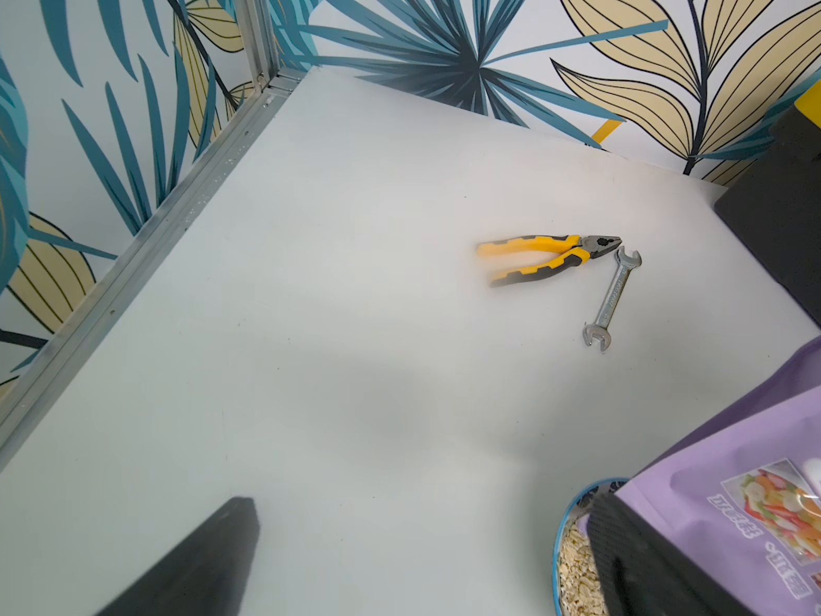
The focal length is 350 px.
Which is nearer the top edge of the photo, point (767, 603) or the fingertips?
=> the fingertips
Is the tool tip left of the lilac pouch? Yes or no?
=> yes
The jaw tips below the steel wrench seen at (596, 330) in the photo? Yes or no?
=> yes
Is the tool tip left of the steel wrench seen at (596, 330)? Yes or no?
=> yes
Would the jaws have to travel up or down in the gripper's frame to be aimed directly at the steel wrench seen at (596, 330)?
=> down
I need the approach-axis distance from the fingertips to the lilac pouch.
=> 3.7 cm
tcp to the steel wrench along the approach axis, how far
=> 24.5 cm
